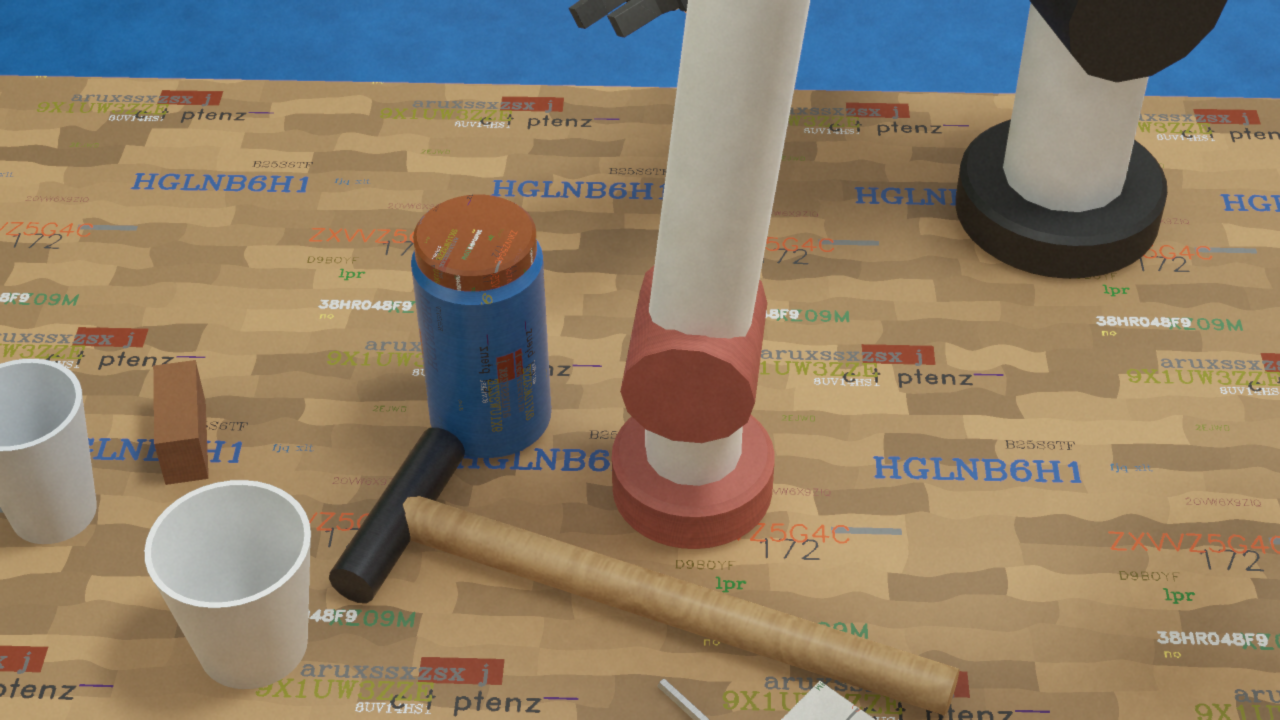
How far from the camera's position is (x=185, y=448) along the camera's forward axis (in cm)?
106.0

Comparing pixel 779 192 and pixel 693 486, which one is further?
pixel 779 192

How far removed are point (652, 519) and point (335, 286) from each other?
0.290 m

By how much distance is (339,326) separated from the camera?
1.169 meters

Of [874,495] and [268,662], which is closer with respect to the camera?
[268,662]

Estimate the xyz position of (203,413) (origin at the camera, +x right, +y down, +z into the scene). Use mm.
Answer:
(-253, 31, 1102)

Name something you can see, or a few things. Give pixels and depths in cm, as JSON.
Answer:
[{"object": "block", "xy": [180, 422], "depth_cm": 106.5}, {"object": "hammer", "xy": [614, 583], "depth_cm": 99.7}]

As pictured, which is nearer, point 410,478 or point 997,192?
point 410,478

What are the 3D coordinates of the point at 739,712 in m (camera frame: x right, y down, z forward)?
(0.051, 0.179, 0.967)

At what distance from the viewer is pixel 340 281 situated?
1.197 metres

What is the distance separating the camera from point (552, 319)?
1172 millimetres

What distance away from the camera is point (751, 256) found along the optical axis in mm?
920

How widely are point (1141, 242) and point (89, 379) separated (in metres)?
0.652

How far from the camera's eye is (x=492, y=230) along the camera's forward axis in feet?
3.312

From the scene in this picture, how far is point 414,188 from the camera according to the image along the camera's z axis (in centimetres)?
126.2

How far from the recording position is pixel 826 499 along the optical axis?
1.068 m

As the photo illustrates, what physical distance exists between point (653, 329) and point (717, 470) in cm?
10.5

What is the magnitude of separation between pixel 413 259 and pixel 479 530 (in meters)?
0.150
